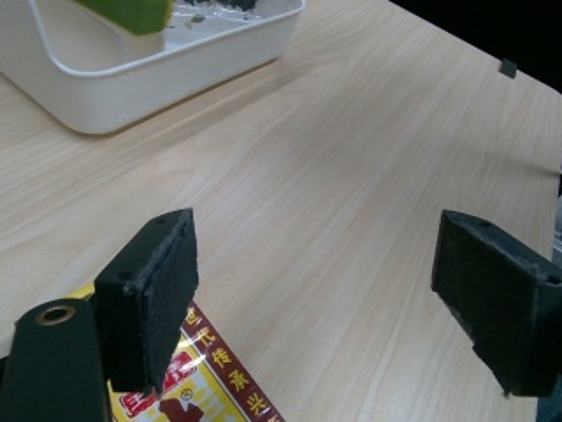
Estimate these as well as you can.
So is the packet near 201,387 further from the camera than 0.07 m, would you say? (yes/no)
Answer:
Yes
Which object lies further away from the lens, the white tub near 130,97 or the point at 417,129?
Answer:
point at 417,129
Estimate the distance between the camera and the point at 227,148. [m] Just the number.
Answer:
0.263
Who is nearer to the camera, the point at 476,208 or the point at 88,176?
Answer:
point at 88,176
Which of these is closer to the viewer: the point at 197,30 or the point at 439,403?
Answer:
point at 439,403
